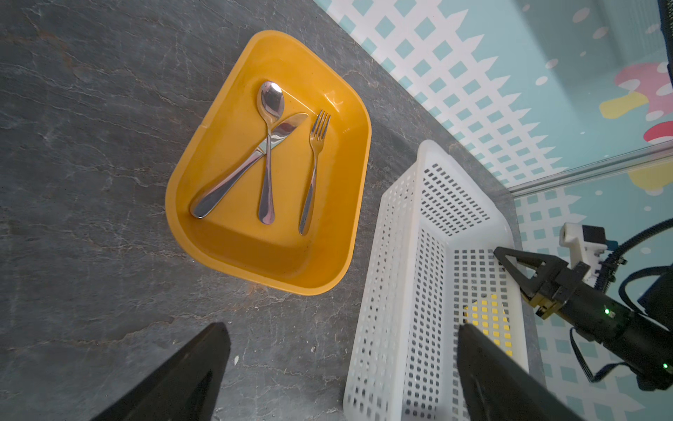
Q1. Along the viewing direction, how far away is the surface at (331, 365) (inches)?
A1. ~10.5 inches

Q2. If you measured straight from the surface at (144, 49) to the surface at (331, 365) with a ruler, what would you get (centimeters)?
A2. ~36.4 centimeters

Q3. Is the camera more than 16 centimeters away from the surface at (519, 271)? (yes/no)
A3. yes

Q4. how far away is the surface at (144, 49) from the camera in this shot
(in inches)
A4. ~9.1 inches

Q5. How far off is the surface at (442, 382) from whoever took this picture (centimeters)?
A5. ~36.1 centimeters

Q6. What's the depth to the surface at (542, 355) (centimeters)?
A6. ~65.3 centimeters

